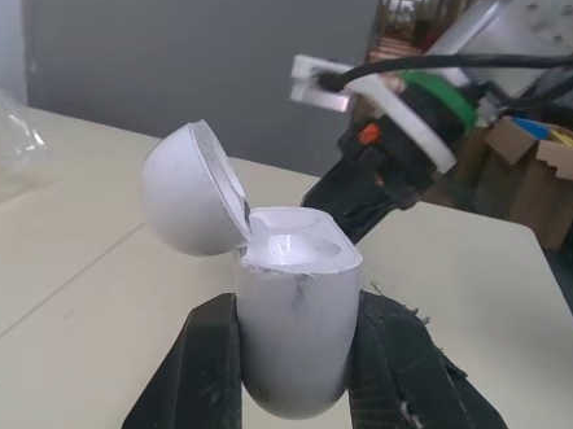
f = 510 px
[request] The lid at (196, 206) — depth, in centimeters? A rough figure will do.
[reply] 8 centimeters from the camera.
